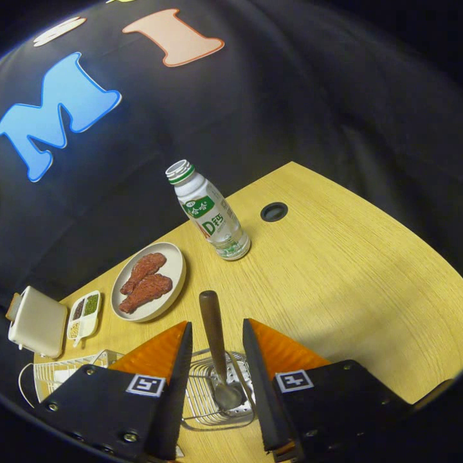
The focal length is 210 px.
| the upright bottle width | 0.059 m |
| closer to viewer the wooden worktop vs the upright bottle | The wooden worktop |
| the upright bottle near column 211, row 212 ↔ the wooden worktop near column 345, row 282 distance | 0.206 m |
